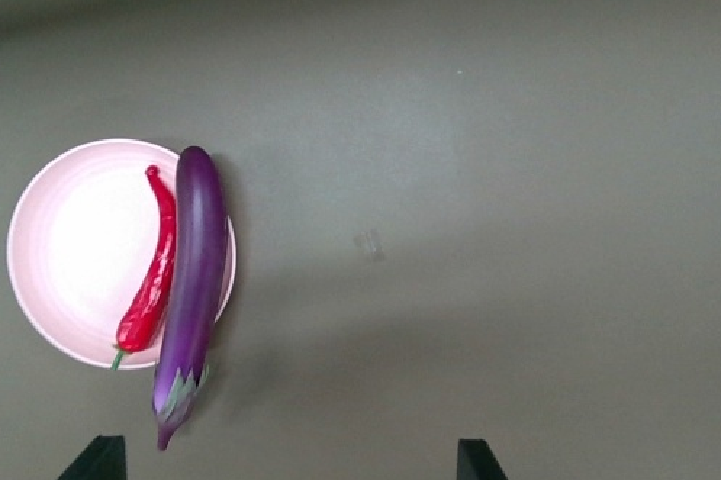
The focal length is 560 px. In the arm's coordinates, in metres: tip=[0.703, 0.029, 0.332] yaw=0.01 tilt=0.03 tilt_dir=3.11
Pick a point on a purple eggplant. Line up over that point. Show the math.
Purple eggplant: at (200, 212)
Spot straight below the gripper: (331, 273)
Error right in the image ≈ -0.097 m
Error up in the image ≈ 0.059 m
Image right, in the arm's axes = (cos(yaw), sin(yaw)) = (cos(0.01), sin(0.01)) = (1.000, 0.010)
Image up, in the arm's axes = (-sin(yaw), cos(yaw)) = (-0.010, 1.000)
Move = error right × image right + error up × image up = -0.097 × (1.000, 0.010) + 0.059 × (-0.010, 1.000) = (-0.098, 0.058) m
New position = tip + move = (0.703, 0.029) + (-0.098, 0.058) = (0.605, 0.087) m
Length of the move = √((-0.098)² + 0.058²) = 0.114 m
Already lined up (within 0.02 m)? 0.114 ≥ 0.02, so no
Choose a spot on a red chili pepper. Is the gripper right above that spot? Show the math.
Red chili pepper: at (142, 321)
Spot straight below the gripper: (331, 273)
Error right in the image ≈ -0.157 m
Error up in the image ≈ -0.032 m
Image right, in the arm's axes = (cos(yaw), sin(yaw)) = (cos(0.01), sin(0.01)) = (1.000, 0.010)
Image up, in the arm's axes = (-sin(yaw), cos(yaw)) = (-0.010, 1.000)
Move = error right × image right + error up × image up = -0.157 × (1.000, 0.010) + (-0.032) × (-0.010, 1.000) = (-0.157, -0.034) m
New position = tip + move = (0.703, 0.029) + (-0.157, -0.034) = (0.546, -0.005) m
Length of the move = √((-0.157)² + (-0.034)²) = 0.161 m
Lined up (within 0.02 m)? 0.161 ≥ 0.02, so no
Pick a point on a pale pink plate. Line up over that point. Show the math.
Pale pink plate: at (81, 244)
Spot straight below the gripper: (331, 273)
Error right in the image ≈ -0.221 m
Error up in the image ≈ 0.031 m
Image right, in the arm's axes = (cos(yaw), sin(yaw)) = (cos(0.01), sin(0.01)) = (1.000, 0.010)
Image up, in the arm's axes = (-sin(yaw), cos(yaw)) = (-0.010, 1.000)
Move = error right × image right + error up × image up = -0.221 × (1.000, 0.010) + 0.031 × (-0.010, 1.000) = (-0.221, 0.029) m
New position = tip + move = (0.703, 0.029) + (-0.221, 0.029) = (0.482, 0.058) m
Length of the move = √((-0.221)² + 0.029²) = 0.223 m
Already lined up (within 0.02 m)? 0.223 ≥ 0.02, so no
